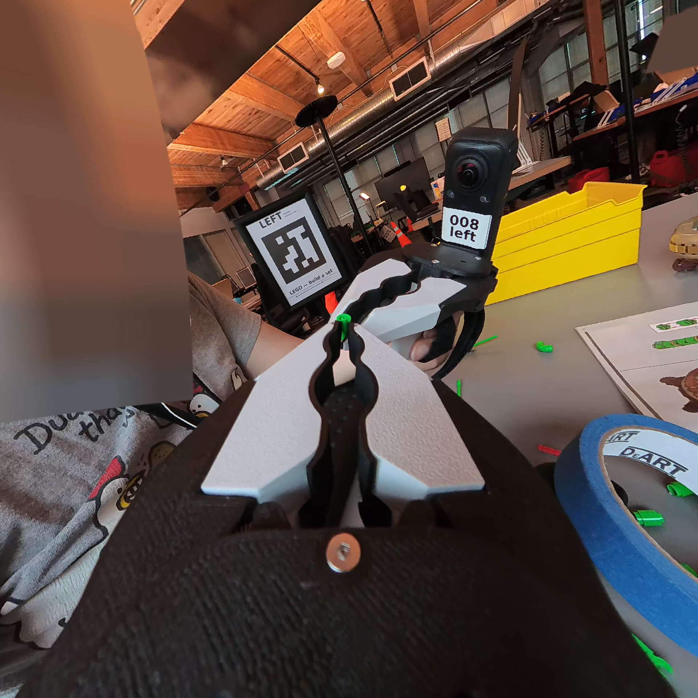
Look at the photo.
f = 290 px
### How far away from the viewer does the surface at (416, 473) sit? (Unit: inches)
2.6

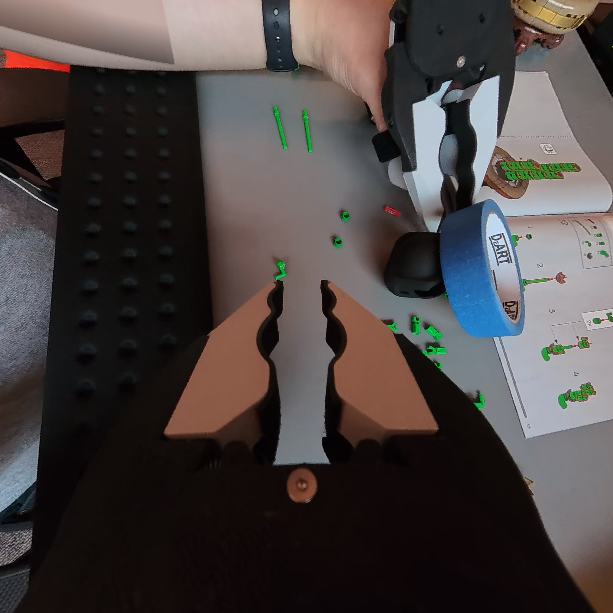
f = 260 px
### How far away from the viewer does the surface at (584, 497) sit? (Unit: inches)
7.8

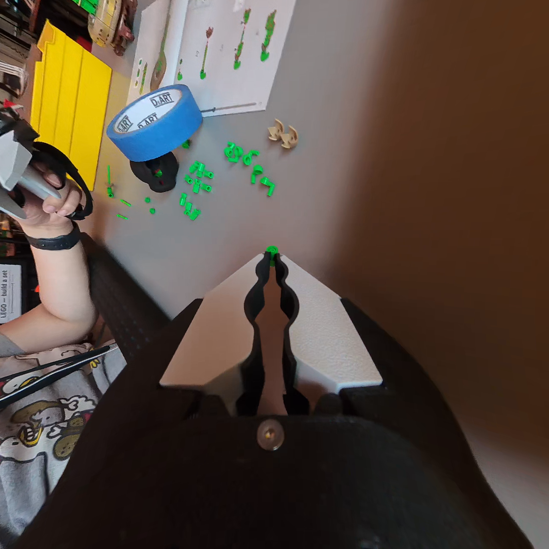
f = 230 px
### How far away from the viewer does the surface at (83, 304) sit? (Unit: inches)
17.9

